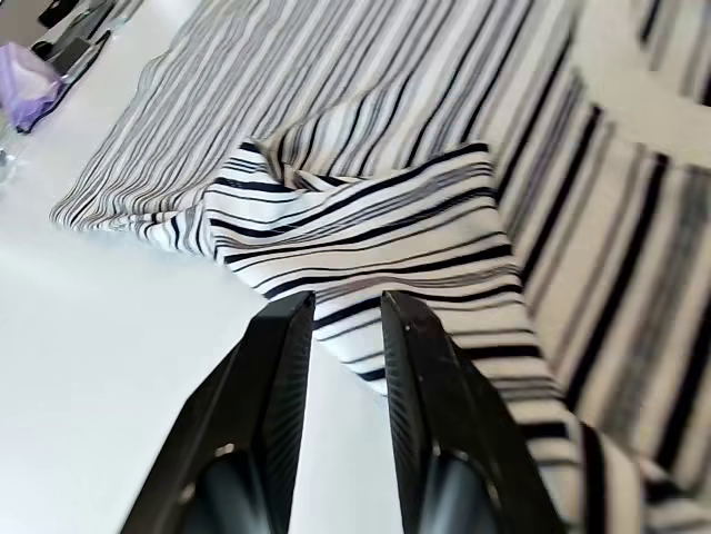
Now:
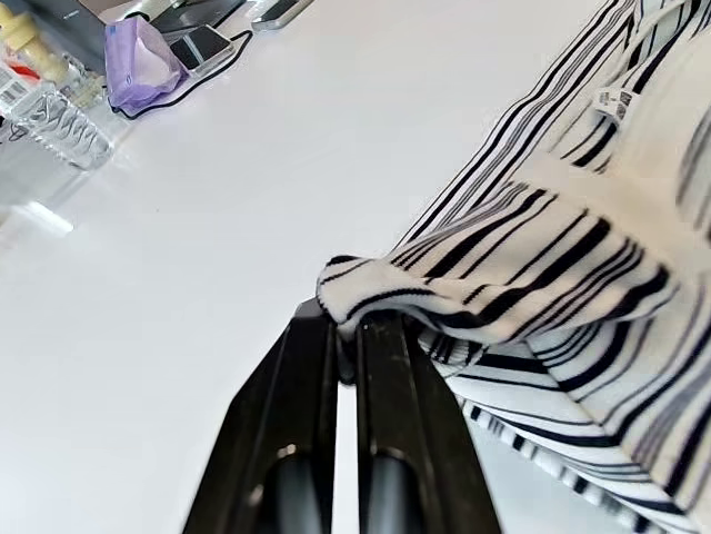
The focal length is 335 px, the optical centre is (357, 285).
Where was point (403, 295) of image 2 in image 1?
moved
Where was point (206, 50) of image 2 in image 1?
[77, 56]
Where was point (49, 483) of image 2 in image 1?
out of view
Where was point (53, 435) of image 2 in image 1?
out of view
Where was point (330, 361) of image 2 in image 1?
on the gripper
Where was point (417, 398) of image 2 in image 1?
on the gripper
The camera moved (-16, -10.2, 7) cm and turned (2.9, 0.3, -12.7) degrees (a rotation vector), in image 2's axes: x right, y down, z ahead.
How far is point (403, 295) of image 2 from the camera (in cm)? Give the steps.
In image 1: it moved, so can't triangulate
Estimated depth ≈ 7.9 cm
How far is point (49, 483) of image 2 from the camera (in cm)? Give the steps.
In image 1: out of view, so can't triangulate
Estimated depth ≈ 20.6 cm
